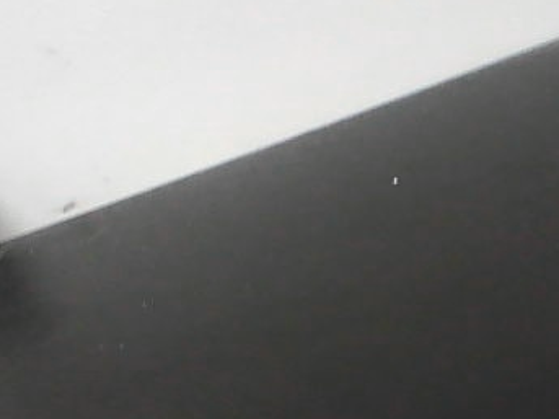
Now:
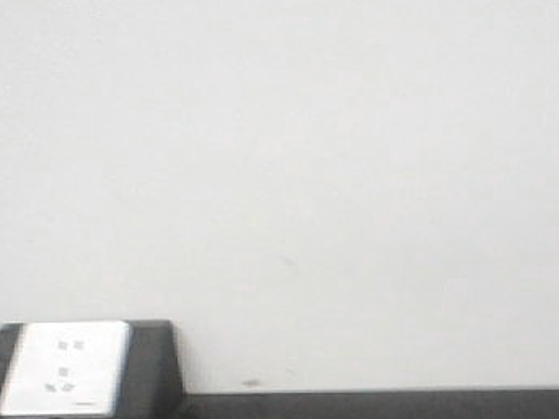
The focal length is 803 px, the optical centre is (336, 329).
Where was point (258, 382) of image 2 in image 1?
[75, 203]
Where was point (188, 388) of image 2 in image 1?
[0, 235]
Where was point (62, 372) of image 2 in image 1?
out of view
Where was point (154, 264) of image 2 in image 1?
out of view
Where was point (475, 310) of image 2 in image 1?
[280, 39]
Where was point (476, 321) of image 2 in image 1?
[286, 53]
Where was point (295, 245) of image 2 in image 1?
[48, 24]
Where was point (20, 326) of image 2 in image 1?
out of view
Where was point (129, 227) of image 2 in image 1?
out of view
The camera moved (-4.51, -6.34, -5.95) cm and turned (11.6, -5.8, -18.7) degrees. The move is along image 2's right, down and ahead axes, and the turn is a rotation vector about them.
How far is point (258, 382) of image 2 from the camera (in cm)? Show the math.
Match in image 1: (75, 203)
Lens distortion: small
Without the rotation = (75, 203) rotated by (-11.6, 5.8, 18.7) degrees = (191, 304)
Disparity in y = 304 - 382 = -78 px
Pixels from centre = 304 - 329 = -25 px
Depth = (focal length * move down - pixels from centre * move ahead) / disparity = (803 * (-6.34) - (-25) * (-5.95)) / (-78) = (-5091.02 - 148.75) / (-78) = -5239.77 / (-78) = 67.2 cm
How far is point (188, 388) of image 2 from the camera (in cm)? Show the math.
Match in image 1: (0, 235)
Lens distortion: small
Without the rotation = (0, 235) rotated by (-11.6, 5.8, 18.7) degrees = (114, 311)
Disparity in y = 311 - 388 = -77 px
Pixels from centre = 311 - 329 = -18 px
Depth = (focal length * move down - pixels from centre * move ahead) / disparity = (803 * (-6.34) - (-18) * (-5.95)) / (-77) = (-5091.02 - 107.1) / (-77) = -5198.12 / (-77) = 67.5 cm
